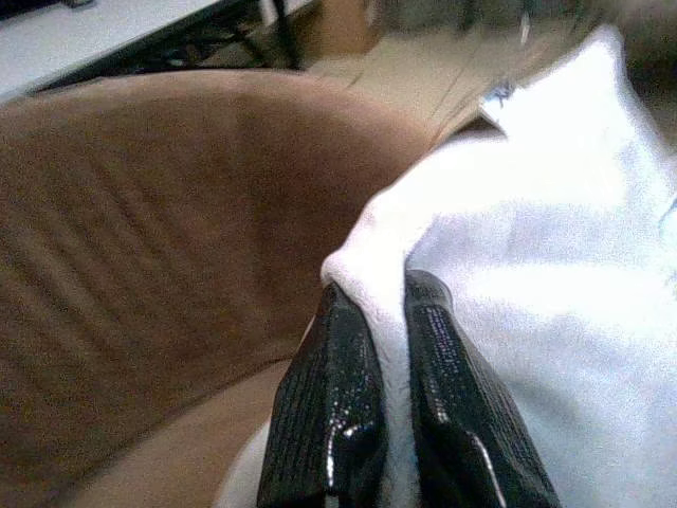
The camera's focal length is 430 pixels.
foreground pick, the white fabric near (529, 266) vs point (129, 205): white fabric near (529, 266)
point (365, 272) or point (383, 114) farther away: point (383, 114)
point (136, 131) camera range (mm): 454
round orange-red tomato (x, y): not in the image
